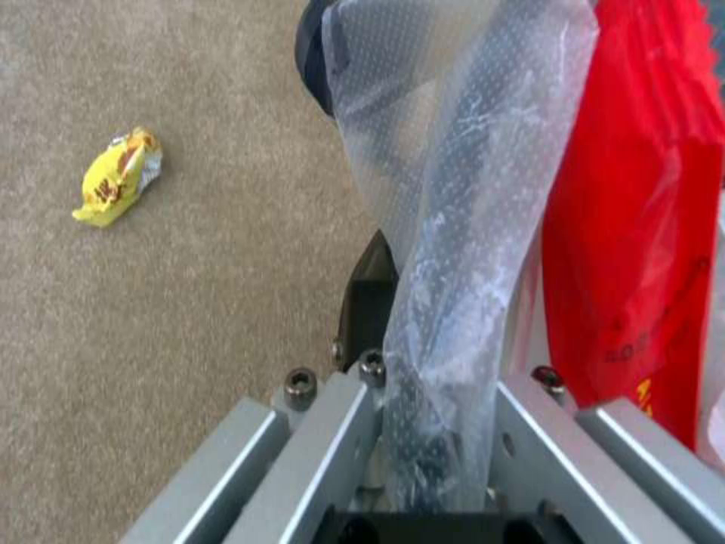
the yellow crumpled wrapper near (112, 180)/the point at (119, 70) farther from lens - the point at (119, 70)
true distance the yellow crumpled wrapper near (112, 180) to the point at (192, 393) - 19.3 cm
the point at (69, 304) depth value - 35.7 cm
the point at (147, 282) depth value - 37.4 cm
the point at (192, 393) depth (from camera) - 34.6 cm
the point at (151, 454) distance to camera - 32.5 cm
